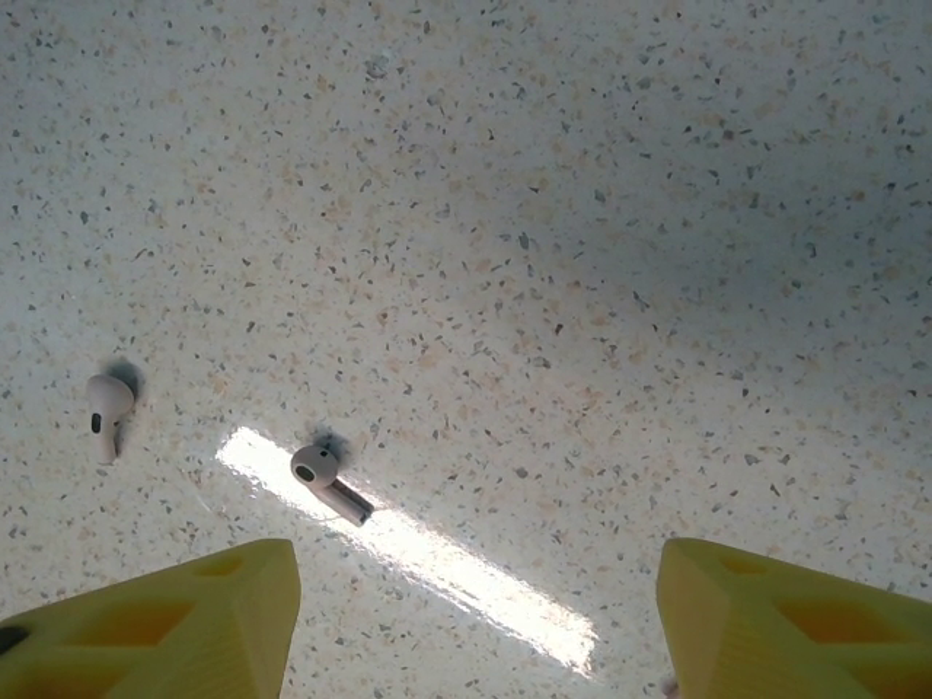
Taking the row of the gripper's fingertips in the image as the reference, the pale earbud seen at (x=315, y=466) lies above it.
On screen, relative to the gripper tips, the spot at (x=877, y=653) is lower.
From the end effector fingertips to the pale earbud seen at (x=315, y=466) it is 10.2 centimeters.
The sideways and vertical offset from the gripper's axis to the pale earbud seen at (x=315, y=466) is 5.1 centimeters left and 4.0 centimeters down.
